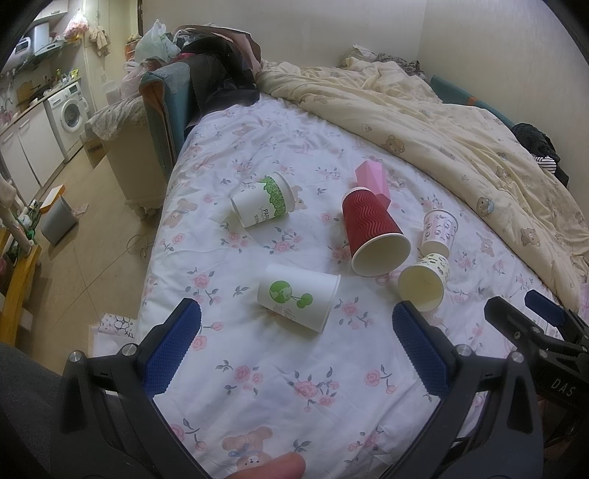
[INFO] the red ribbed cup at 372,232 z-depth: 27.7 cm
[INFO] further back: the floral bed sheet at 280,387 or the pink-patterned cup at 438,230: the pink-patterned cup
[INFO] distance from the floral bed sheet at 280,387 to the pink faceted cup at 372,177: 37.6 cm
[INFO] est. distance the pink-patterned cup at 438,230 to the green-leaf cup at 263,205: 28.5 cm
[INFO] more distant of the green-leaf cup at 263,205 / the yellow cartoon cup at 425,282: the green-leaf cup
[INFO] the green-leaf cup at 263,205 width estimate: 5.9 cm
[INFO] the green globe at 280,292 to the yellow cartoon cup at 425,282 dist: 18.9 cm
